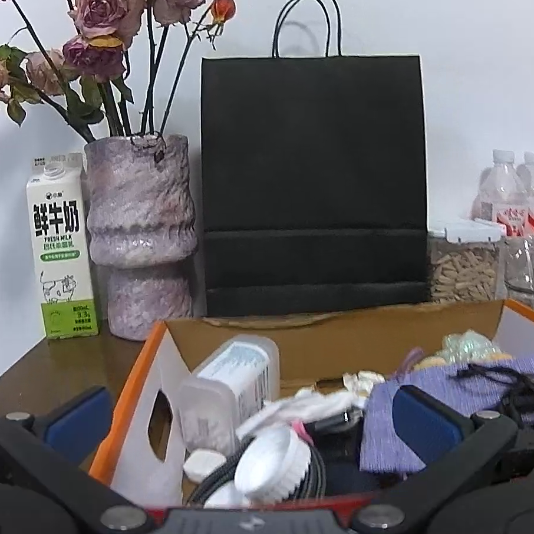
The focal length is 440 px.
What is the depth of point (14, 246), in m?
0.610
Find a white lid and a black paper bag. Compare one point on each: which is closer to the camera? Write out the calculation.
White lid: pixel (275, 462), depth ≈ 19.9 cm
Black paper bag: pixel (315, 188), depth ≈ 47.4 cm
Compare the depths: 19.9 < 47.4
Answer: white lid
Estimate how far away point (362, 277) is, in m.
0.492
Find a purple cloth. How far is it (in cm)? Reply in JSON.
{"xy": [383, 451], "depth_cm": 22.7}
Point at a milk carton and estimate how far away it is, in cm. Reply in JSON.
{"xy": [56, 198], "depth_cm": 49.5}
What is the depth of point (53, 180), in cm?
49.4
